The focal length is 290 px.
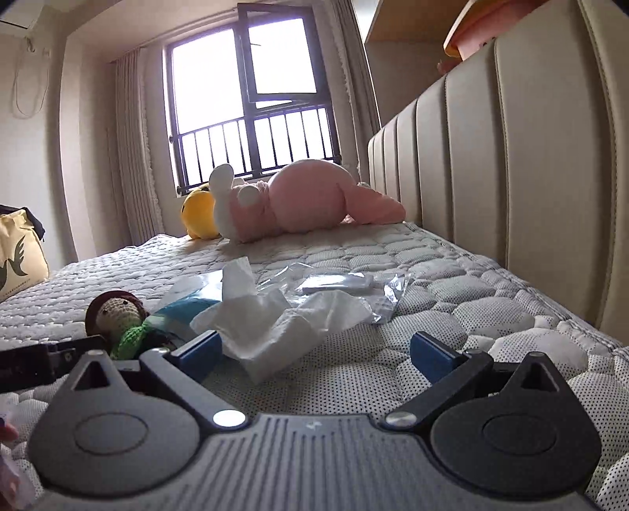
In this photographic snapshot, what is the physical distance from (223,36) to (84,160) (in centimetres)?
157.2

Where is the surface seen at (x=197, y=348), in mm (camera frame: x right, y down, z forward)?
(-44, 32, 101)

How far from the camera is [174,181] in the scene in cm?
215.4

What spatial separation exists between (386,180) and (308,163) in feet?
1.292

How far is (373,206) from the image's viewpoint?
728 millimetres

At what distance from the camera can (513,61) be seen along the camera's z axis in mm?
226

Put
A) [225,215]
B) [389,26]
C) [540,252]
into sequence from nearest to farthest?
[540,252]
[225,215]
[389,26]

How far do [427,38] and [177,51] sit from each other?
2.179 metres

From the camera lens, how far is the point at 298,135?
2132mm

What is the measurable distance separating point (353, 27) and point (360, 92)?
23.80 inches

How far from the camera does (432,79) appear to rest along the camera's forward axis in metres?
1.165

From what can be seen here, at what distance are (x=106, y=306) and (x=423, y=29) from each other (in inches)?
61.48

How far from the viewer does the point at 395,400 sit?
155mm

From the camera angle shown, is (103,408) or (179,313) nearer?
(103,408)

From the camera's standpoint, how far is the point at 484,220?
1.271 ft

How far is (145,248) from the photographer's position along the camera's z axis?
1206 millimetres

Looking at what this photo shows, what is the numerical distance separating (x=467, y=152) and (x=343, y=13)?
2192mm

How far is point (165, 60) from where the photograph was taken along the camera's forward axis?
6.235ft

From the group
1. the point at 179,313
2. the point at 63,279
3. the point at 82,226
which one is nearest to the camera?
the point at 179,313

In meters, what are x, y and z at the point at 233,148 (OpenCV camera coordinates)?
(-0.649, -0.927, 2.161)

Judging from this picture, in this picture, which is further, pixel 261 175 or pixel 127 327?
pixel 261 175

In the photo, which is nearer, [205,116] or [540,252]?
[540,252]

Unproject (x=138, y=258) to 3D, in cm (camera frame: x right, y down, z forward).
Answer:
(-66.3, -2.1, 96.3)
